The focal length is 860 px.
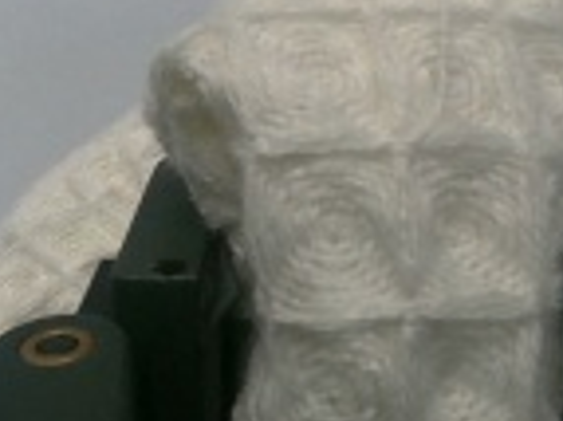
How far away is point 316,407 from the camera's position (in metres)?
0.076

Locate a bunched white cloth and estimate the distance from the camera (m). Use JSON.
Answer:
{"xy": [407, 245], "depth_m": 0.073}

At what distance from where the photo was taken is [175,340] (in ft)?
0.265

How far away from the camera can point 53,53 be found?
0.153 meters

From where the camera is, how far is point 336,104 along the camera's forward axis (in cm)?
7.6

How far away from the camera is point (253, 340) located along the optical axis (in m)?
0.084

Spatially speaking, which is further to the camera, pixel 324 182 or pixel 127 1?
pixel 127 1

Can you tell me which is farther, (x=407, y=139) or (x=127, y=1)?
(x=127, y=1)

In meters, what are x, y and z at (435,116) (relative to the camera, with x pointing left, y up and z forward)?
(-0.013, 0.008, 0.074)

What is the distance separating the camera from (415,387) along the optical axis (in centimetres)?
7.4

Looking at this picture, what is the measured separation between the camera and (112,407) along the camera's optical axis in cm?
6.8

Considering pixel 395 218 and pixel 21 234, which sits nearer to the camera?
pixel 395 218

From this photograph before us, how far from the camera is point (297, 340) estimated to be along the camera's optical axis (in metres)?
0.076

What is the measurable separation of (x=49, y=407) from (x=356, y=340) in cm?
2.6

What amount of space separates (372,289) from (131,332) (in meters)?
0.023

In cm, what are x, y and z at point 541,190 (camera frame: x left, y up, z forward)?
(-2.3, 0.2, 7.4)

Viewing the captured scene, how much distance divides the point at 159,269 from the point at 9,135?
7.5 centimetres

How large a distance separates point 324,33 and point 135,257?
0.092ft
